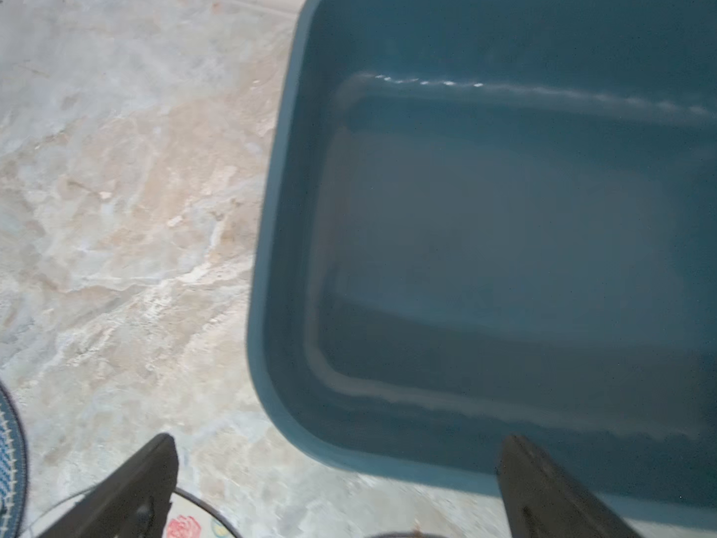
side-to-side offset of the teal storage box at [544, 226] from fingertips
(A) left: 0.137 m
(B) right: 0.137 m
Answer: (B)
How far forward until the jaws are level with the teal storage box at [544, 226]?
(A) 0.068 m
(B) 0.320 m
(C) 0.692 m
(D) 0.148 m
Answer: (D)
